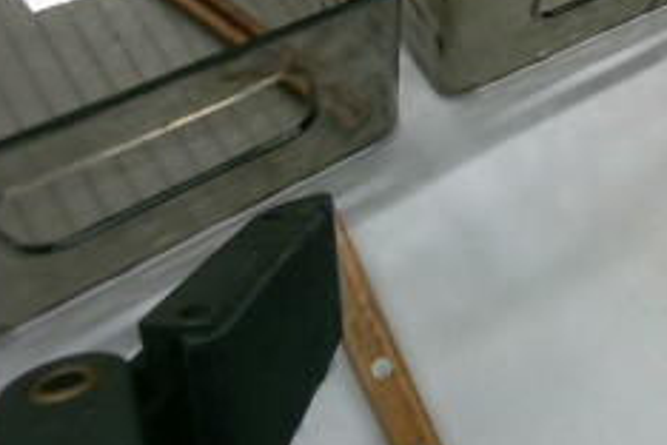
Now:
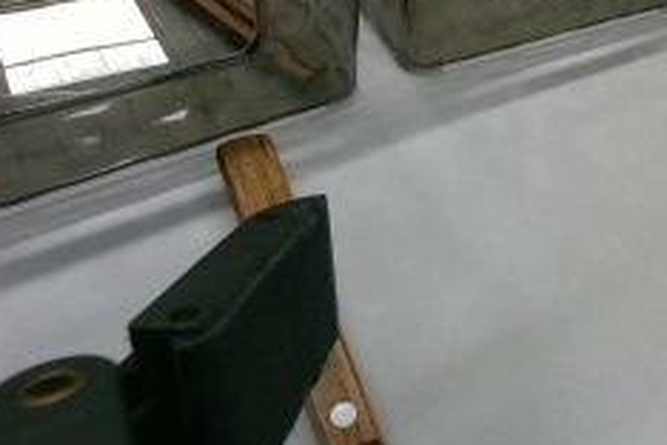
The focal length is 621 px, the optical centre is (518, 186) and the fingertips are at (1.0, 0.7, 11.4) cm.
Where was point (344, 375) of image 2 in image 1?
[417, 418]
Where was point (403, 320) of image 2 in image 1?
[459, 358]
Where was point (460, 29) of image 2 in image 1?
[492, 54]
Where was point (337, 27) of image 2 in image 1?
[381, 84]
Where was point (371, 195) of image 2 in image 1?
[421, 235]
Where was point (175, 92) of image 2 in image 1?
[247, 167]
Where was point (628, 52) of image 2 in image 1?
[653, 52]
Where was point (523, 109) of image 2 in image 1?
[554, 129]
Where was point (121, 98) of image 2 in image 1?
[206, 183]
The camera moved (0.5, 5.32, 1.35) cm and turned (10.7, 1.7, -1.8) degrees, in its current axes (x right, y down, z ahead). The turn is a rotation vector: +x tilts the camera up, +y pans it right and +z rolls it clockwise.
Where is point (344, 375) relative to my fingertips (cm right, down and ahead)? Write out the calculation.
In image 1: (417, 418)
Lens distortion: small
Corrected for the turn = (417, 418) rotated by (-10.7, -1.7, 1.8) degrees = (377, 560)
Parallax in y = 560 - 375 = 185 px
Pixels from centre = 560 - 186 = 374 px
Depth = (focal length × move down - pixels from centre × move ahead) / parallax = (621 × 5.32 - 374 × 1.35) / 185 = (3303.72 - 504.9) / 185 = 2798.82 / 185 = 15.1 cm
Right of the camera = (x - centre x) × depth / focal length = (344 - 518) × 15.1 / 621 = -4.2 cm
Down from the camera = (y - centre y) × depth / focal length = (375 - 186) × 15.1 / 621 = 4.6 cm
Offset = (right, down, depth) - fingertips = (-4.2, 4.6, 15.1) - (1.0, 0.7, 11.4) = (-5.2, 3.9, 3.7) cm
Between the fingers? no
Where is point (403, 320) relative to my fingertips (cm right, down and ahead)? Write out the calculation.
In image 1: (459, 358)
Lens distortion: small
Corrected for the turn = (459, 358) rotated by (-10.7, -1.7, 1.8) degrees = (428, 490)
Parallax in y = 490 - 320 = 170 px
Pixels from centre = 490 - 186 = 304 px
Depth = (focal length × move down - pixels from centre × move ahead) / parallax = (621 × 5.32 - 304 × 1.35) / 170 = (3303.72 - 410.4) / 170 = 2893.32 / 170 = 17.0 cm
Right of the camera = (x - centre x) × depth / focal length = (403 - 518) × 17.0 / 621 = -3.1 cm
Down from the camera = (y - centre y) × depth / focal length = (320 - 186) × 17.0 / 621 = 3.7 cm
Offset = (right, down, depth) - fingertips = (-3.1, 3.7, 17.0) - (1.0, 0.7, 11.4) = (-4.1, 3.0, 5.6) cm
Between the fingers? no
